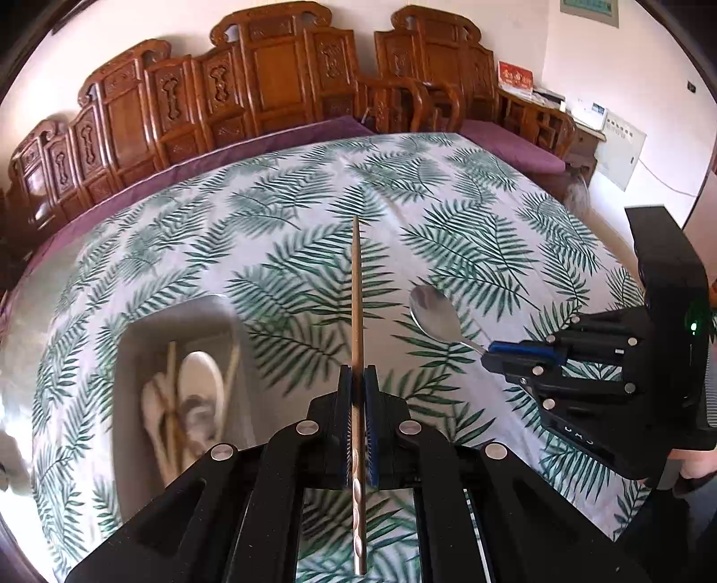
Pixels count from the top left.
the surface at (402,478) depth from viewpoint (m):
0.07
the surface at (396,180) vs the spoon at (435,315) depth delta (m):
0.21
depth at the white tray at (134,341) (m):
0.18
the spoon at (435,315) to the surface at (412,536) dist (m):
0.16
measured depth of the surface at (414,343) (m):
0.23
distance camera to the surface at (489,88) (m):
1.02
